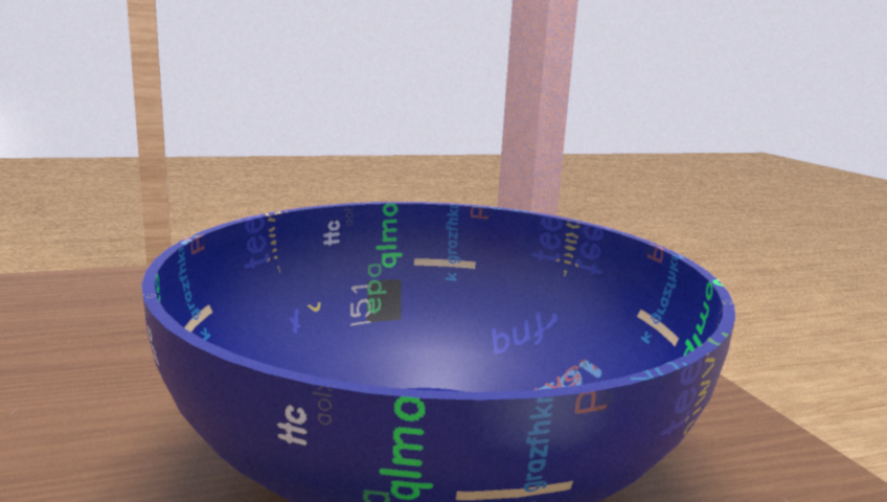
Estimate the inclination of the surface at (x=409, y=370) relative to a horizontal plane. 32°.
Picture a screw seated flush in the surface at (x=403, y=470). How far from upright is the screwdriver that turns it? 81°.
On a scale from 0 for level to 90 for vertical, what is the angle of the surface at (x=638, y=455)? 71°.
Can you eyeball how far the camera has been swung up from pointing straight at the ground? 73°.
